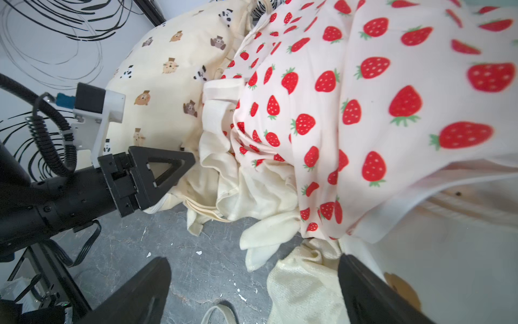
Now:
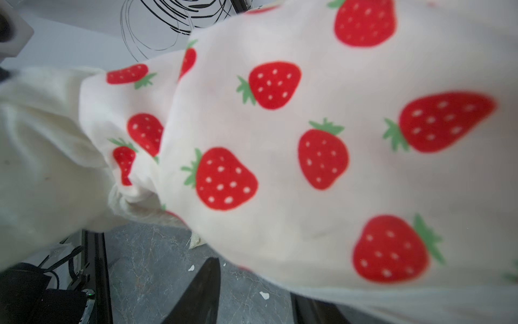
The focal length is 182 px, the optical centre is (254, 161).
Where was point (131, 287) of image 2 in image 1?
[102, 285]
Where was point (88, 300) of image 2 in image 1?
[66, 309]
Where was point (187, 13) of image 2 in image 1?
[81, 17]
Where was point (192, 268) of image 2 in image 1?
[149, 254]
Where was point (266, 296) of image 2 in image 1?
[200, 253]
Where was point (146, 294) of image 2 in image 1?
[118, 284]
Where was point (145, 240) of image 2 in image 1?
[104, 248]
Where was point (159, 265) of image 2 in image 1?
[122, 261]
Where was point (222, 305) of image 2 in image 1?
[174, 268]
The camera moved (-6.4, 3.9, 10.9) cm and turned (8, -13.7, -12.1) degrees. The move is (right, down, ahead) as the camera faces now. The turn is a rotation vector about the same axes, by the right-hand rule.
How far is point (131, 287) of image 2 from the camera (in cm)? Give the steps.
Match in image 1: (102, 285)
Lens distortion: small, but non-square pixels can throw off triangulation
Depth by eye ≈ 29.3 cm
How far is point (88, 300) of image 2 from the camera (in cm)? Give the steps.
Match in image 1: (66, 309)
Lens distortion: small, but non-square pixels can throw off triangulation
Depth by eye ≈ 29.6 cm
